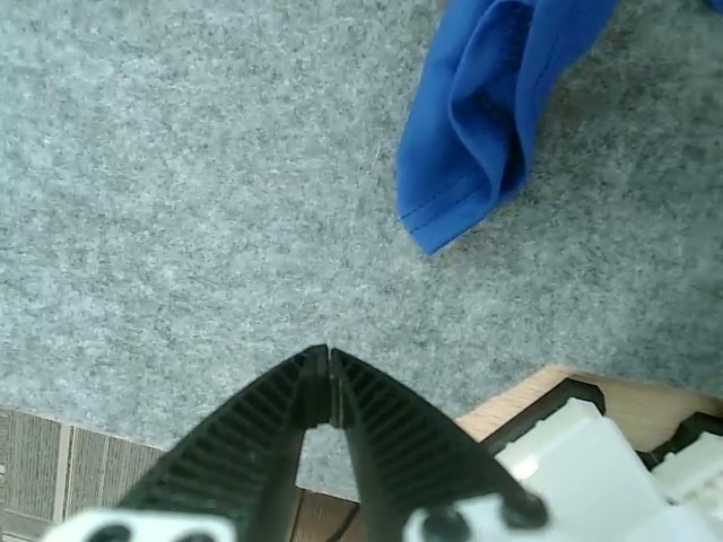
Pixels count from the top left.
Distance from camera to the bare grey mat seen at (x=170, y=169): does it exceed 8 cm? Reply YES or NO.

YES

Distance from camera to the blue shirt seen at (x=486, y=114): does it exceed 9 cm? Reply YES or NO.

YES

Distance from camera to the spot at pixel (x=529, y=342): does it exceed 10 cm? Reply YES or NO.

YES

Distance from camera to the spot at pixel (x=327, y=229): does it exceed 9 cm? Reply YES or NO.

YES

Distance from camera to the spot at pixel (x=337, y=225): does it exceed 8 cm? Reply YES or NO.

YES

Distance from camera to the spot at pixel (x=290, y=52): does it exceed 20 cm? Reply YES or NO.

NO

